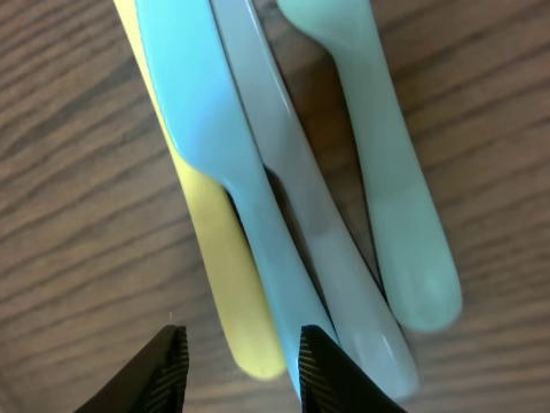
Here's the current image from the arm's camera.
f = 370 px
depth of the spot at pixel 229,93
about 10.5 centimetres

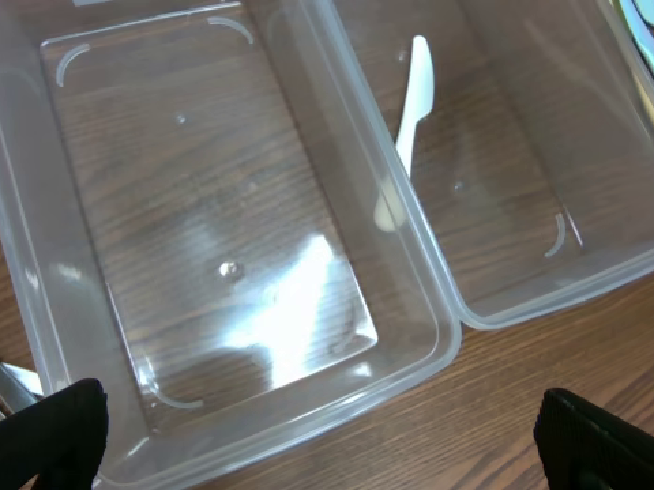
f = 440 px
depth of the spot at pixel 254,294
about 30.4 centimetres

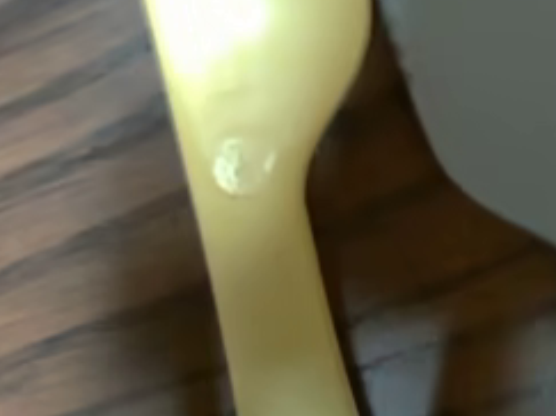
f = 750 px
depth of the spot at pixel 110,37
about 8.1 centimetres

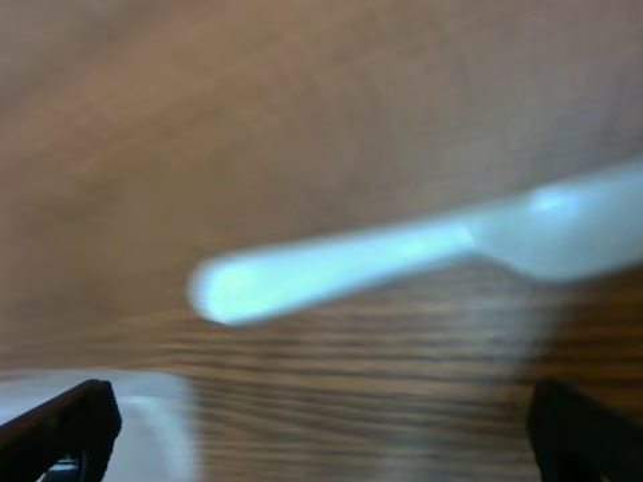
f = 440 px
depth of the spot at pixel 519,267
about 11.5 centimetres

